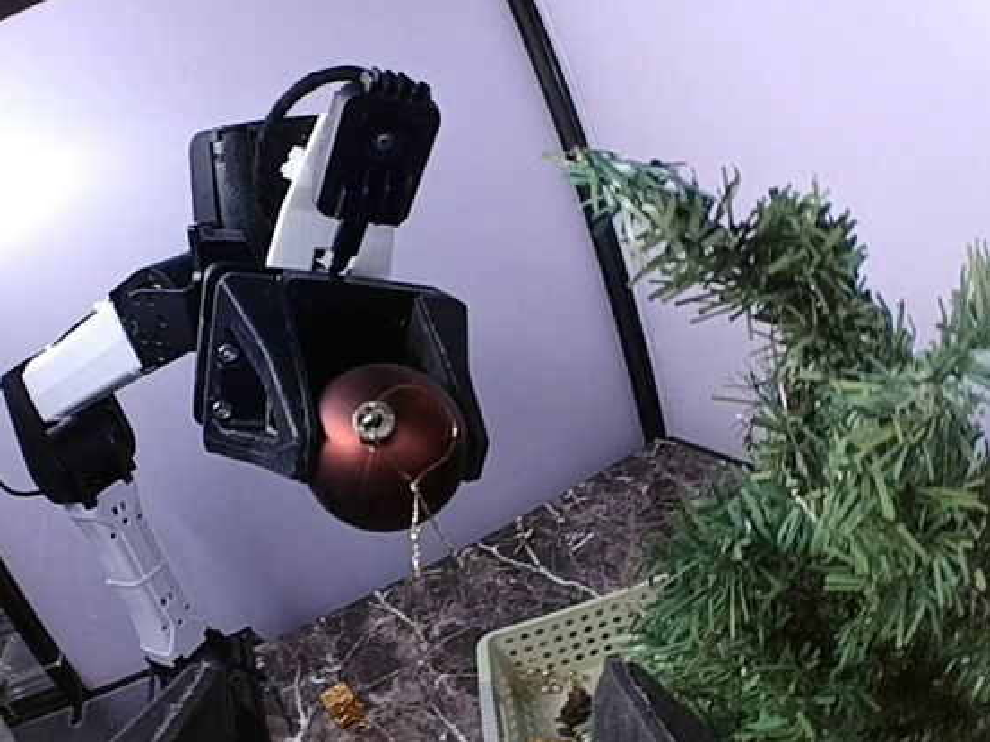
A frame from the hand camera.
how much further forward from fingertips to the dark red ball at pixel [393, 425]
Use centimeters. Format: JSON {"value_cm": 7.4}
